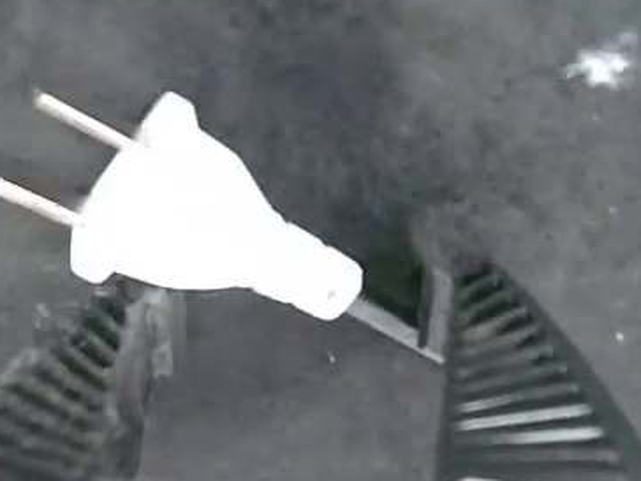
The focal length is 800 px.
<question>Which has the larger depth value, pixel (x=580, y=244) or pixel (x=148, y=66)?</question>
<answer>pixel (x=580, y=244)</answer>
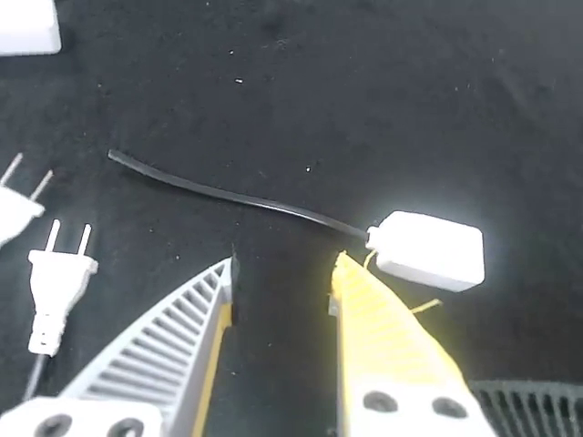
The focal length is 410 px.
<question>Which has the larger depth value, pixel (x=232, y=23) or the loose plug at (x=60, y=269)?</question>
<answer>pixel (x=232, y=23)</answer>
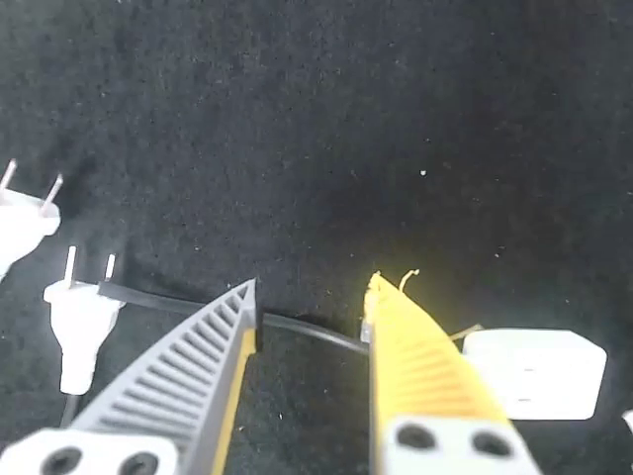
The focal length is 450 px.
<question>Which has the larger depth value, the loose plug at (x=77, y=322) or pixel (x=87, y=415)?</question>
<answer>the loose plug at (x=77, y=322)</answer>
